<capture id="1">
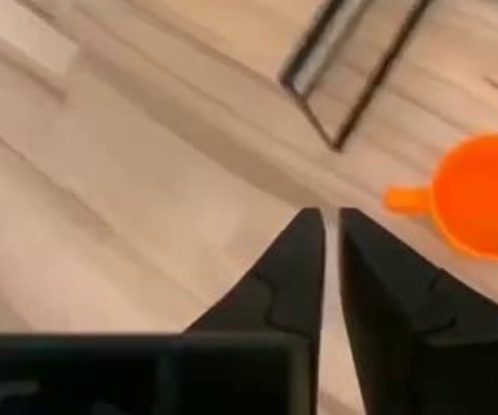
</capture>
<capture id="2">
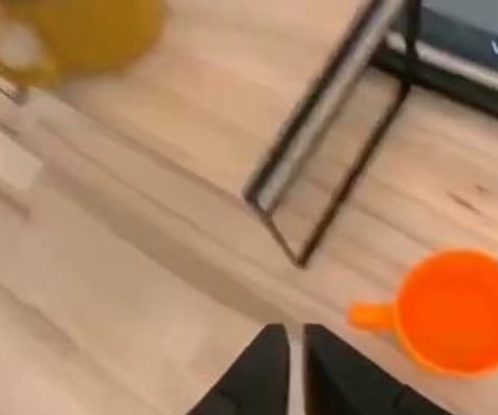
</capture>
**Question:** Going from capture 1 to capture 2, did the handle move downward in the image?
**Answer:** Yes.

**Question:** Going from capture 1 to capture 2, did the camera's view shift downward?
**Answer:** No.

